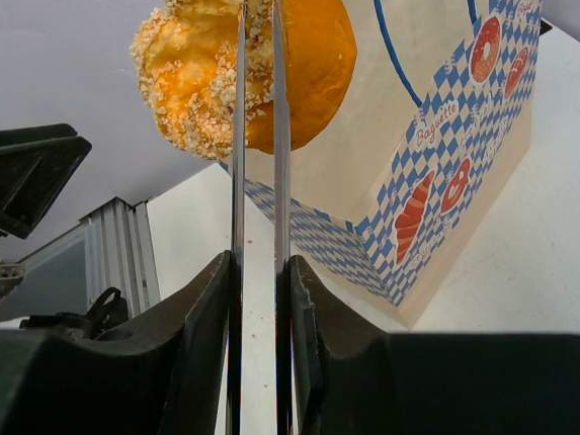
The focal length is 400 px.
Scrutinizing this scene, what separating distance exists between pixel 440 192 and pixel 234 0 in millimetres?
230

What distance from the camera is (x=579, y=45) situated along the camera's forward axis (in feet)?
1.770

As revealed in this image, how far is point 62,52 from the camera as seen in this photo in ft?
1.681

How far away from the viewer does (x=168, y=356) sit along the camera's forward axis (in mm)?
61

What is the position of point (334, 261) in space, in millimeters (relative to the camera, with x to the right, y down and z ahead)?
(41, 41, 367)

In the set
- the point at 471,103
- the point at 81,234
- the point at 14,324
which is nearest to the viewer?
the point at 471,103

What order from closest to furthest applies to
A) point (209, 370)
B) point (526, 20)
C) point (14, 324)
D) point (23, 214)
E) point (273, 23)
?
1. point (209, 370)
2. point (273, 23)
3. point (23, 214)
4. point (526, 20)
5. point (14, 324)

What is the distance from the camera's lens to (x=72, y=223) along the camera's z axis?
75.7cm

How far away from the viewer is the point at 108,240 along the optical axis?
0.727 meters

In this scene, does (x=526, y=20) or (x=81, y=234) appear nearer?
(x=526, y=20)

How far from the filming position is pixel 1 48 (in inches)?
19.14

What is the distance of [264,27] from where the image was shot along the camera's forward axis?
0.519ft

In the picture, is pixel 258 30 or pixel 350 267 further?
pixel 350 267

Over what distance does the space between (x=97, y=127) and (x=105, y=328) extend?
1.026 ft

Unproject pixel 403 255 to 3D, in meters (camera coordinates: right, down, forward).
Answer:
(0.090, 0.030, 0.316)

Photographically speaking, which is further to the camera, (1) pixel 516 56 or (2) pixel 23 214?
(1) pixel 516 56

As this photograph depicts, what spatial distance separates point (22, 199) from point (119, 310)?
38.4 cm

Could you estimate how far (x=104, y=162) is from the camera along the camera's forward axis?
671mm

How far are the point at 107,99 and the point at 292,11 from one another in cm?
51.1

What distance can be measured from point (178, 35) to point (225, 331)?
131mm

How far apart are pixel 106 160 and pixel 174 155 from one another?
0.115 metres

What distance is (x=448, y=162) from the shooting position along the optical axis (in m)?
0.312

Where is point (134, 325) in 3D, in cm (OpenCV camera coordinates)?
(-3.2, 2.2, 8.1)
